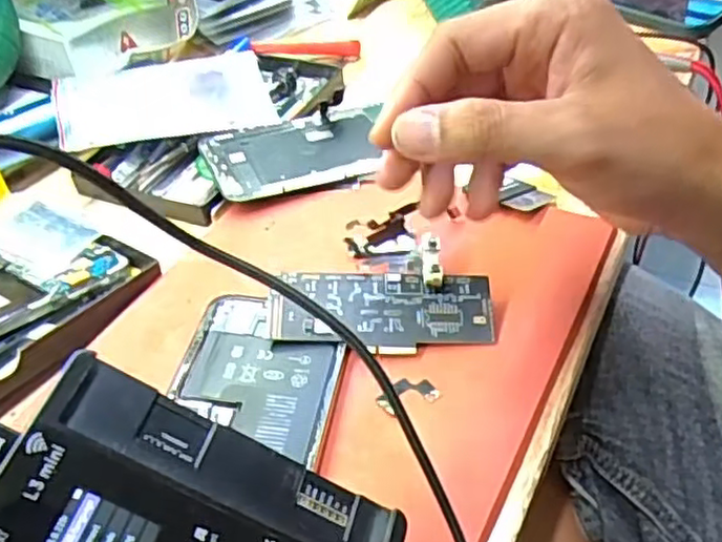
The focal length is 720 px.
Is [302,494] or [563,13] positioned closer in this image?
[302,494]

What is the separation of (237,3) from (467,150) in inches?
14.70

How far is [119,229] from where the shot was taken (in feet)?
1.39

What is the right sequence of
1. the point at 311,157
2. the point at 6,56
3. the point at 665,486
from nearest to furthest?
1. the point at 665,486
2. the point at 311,157
3. the point at 6,56

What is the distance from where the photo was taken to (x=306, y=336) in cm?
31.3

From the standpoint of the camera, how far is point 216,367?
0.31 metres

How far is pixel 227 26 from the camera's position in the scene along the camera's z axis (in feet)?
1.86

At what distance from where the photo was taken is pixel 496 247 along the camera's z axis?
36.4cm

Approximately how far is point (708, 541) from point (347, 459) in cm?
20.2

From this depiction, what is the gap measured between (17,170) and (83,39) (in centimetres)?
12.4

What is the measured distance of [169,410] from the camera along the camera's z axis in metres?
0.20

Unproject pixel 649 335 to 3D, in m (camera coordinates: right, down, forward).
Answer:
(0.150, 0.034, 0.378)

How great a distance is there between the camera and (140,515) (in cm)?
17.7

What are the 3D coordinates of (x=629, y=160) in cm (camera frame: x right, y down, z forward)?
(8.8, -3.6, 24.1)

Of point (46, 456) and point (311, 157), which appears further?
point (311, 157)

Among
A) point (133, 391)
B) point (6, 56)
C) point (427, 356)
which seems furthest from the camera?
point (6, 56)

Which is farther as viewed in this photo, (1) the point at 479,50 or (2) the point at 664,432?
(2) the point at 664,432

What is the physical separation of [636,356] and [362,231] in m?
0.16

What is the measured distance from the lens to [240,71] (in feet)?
1.60

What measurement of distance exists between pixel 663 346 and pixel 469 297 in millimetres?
123

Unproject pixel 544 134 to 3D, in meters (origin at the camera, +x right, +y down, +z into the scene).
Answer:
(0.060, -0.044, 0.239)

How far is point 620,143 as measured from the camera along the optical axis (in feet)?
0.78

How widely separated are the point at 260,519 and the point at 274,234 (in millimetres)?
216
